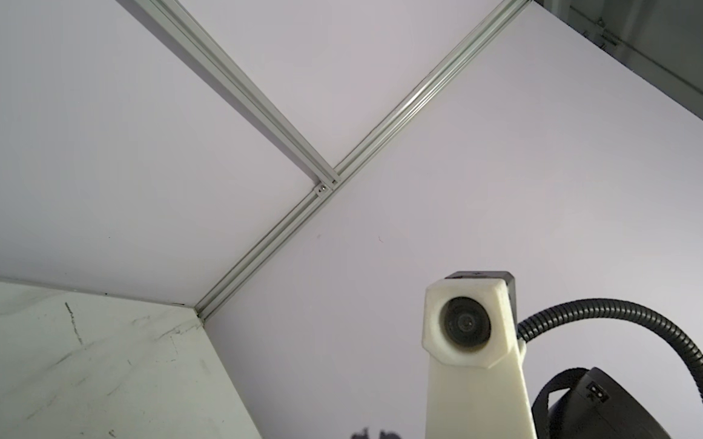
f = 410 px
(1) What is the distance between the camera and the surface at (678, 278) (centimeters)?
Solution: About 63.8cm
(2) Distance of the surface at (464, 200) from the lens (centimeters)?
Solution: About 79.4cm
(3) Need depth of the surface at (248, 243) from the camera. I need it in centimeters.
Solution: About 88.0cm
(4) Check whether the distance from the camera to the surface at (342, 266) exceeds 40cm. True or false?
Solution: True
